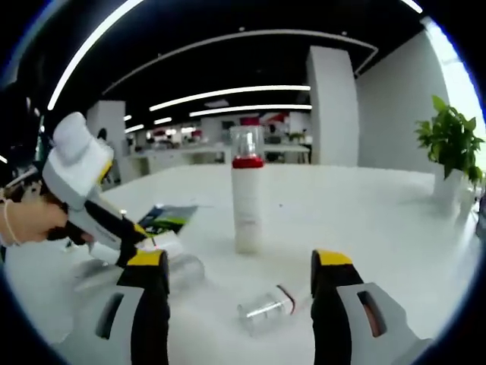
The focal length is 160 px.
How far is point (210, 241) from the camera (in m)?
0.25
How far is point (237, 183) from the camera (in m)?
0.19
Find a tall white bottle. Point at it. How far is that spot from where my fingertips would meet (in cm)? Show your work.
Where the fingertips would meet: at (254, 247), depth ≈ 12.8 cm
Tall white bottle: at (248, 163), depth ≈ 18.1 cm
Ahead = object depth - fingertip depth = 18.1 - 12.8 = 5.3 cm
Right of the fingertips ≈ -0.3 cm
Down from the fingertips ≈ -7.6 cm
Total distance = √(ahead² + right² + down²) = √(5.3² + (-0.3)² + (-7.6)²) = 9.3 cm
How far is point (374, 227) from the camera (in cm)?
22.6
